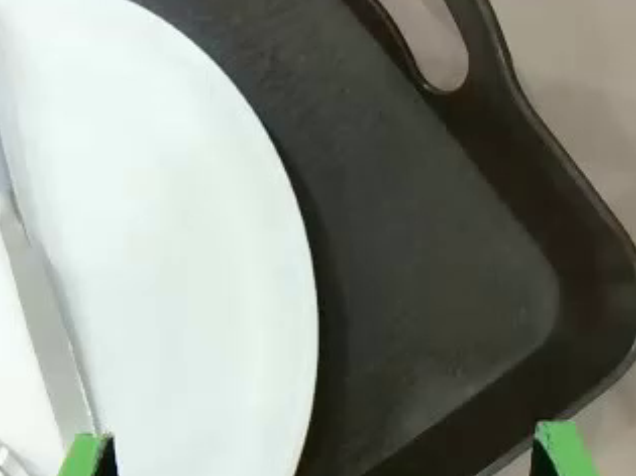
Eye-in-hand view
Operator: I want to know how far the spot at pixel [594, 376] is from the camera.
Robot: 202 mm
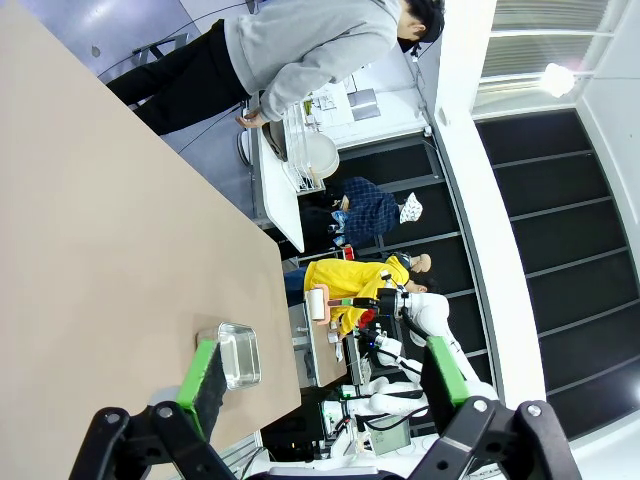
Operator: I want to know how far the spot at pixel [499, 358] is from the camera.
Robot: 4071 mm
